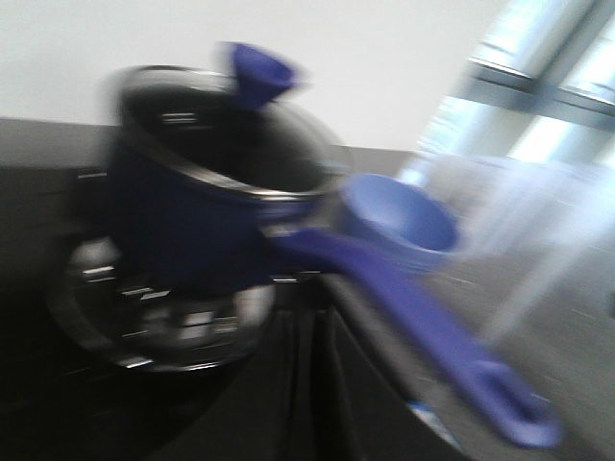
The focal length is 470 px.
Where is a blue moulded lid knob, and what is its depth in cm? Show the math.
Location: (263, 77)
Edge pixels: (235, 78), (293, 73)
Apparent size = sqrt((293 - 235)^2 + (78 - 73)^2) = 58 px
Physical size ≈ 3.9 cm
Depth = focal length * physical size / apparent size = 470 * 3.9 / 58 = 31.6 cm
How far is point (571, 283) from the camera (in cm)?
67.5
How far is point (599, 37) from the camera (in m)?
1.44
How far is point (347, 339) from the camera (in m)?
0.09
